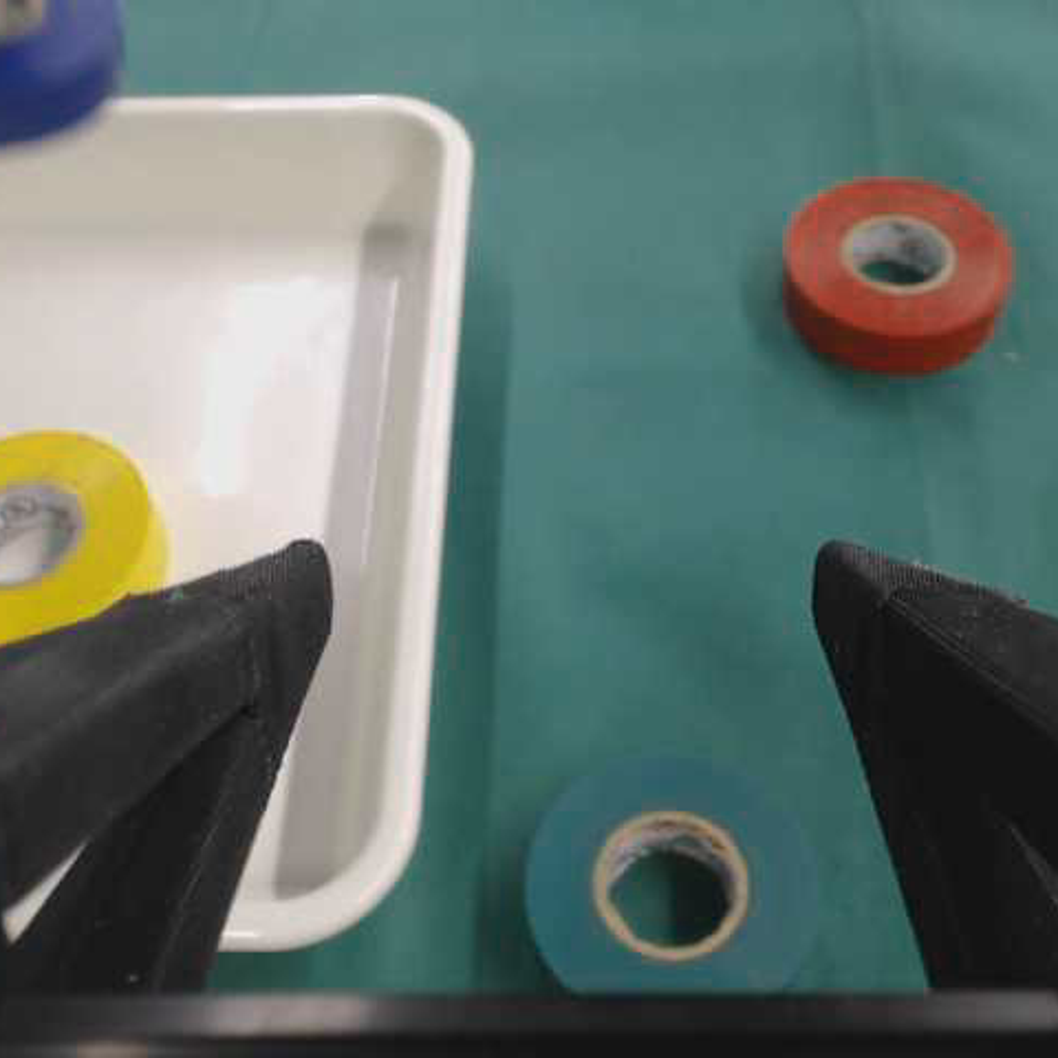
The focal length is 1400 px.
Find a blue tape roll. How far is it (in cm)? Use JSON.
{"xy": [651, 805], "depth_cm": 35.6}
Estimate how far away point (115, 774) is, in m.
0.111
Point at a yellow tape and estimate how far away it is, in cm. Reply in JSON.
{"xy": [34, 530], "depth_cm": 42.1}
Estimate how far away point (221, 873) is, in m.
0.136
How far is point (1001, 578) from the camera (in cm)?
41.3
